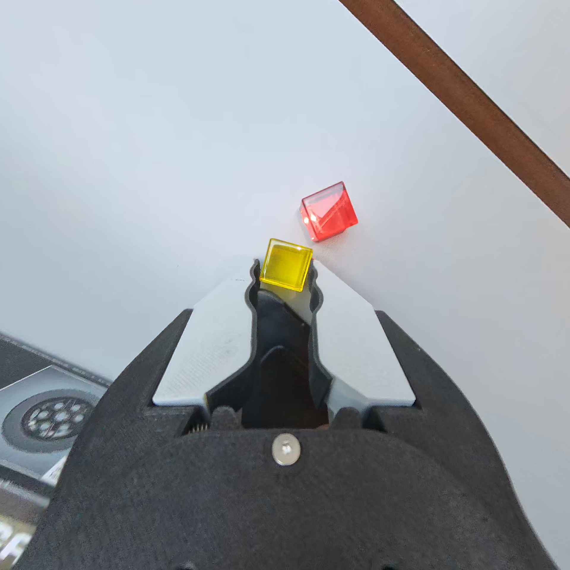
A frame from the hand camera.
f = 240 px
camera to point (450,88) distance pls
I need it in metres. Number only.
0.143
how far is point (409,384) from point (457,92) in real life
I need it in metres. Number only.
0.176
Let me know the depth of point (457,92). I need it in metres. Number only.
0.143
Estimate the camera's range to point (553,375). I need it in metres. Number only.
0.168
